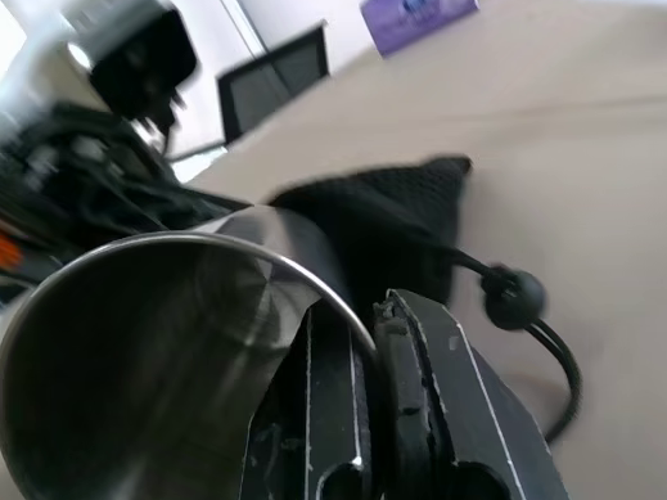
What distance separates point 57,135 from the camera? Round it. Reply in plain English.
From the viewpoint of this photo, point 57,135 is 6 inches away.
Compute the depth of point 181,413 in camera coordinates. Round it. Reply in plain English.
From the lens, point 181,413 is about 4 inches away.
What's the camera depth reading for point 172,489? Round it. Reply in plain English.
Point 172,489 has a depth from the camera of 4 inches.
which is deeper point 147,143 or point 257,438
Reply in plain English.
Of point 147,143 and point 257,438, the more remote from the camera is point 147,143.
